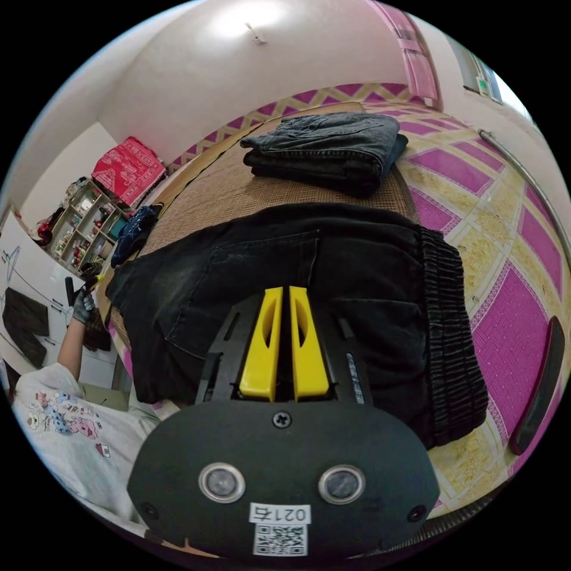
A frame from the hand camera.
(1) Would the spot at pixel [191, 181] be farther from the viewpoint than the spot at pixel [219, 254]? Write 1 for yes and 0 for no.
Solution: 1
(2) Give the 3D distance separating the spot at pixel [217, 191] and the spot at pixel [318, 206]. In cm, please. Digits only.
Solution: 43.4
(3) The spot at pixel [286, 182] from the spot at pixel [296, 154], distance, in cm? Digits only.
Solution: 7.3
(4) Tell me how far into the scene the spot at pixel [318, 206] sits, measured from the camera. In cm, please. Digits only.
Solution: 20.9
